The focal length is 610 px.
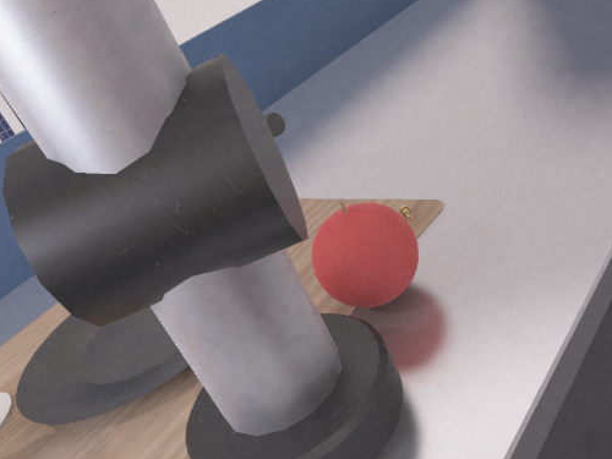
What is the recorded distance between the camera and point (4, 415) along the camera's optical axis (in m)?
0.555

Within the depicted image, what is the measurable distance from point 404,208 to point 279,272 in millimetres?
262

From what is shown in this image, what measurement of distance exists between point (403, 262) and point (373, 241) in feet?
0.089

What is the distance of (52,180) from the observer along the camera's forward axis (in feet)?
0.900

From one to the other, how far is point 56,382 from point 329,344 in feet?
1.024

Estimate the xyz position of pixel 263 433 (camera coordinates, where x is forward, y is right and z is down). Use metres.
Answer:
(0.343, -0.023, 0.114)

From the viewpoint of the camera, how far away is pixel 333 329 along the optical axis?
399 mm

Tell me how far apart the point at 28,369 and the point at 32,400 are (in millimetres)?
61

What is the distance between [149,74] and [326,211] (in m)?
0.396

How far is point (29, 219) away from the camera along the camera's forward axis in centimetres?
27.3

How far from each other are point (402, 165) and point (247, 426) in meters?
0.395

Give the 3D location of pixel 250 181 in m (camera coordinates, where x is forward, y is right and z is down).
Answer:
(0.264, -0.024, -0.021)

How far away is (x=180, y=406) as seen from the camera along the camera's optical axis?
0.460 meters

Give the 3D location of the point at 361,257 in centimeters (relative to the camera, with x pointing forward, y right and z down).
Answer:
(41.9, 3.9, 1.9)

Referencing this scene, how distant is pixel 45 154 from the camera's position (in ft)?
0.919

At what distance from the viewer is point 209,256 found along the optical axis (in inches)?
11.13

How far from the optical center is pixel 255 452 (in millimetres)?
335

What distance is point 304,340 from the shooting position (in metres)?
0.333
